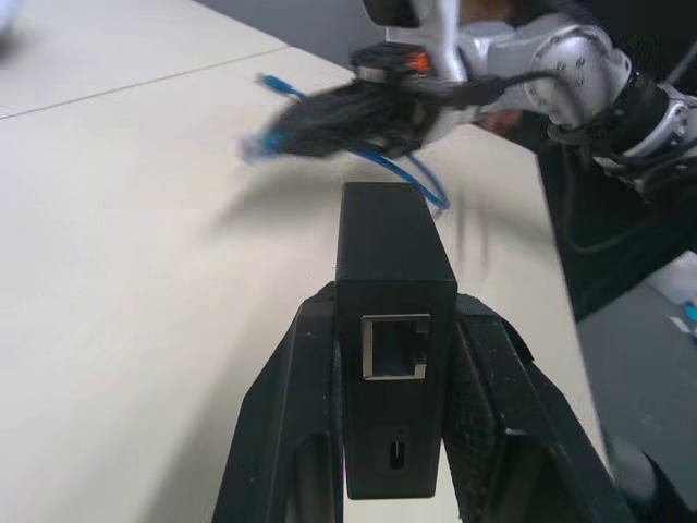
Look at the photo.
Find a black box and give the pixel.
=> <392, 328>
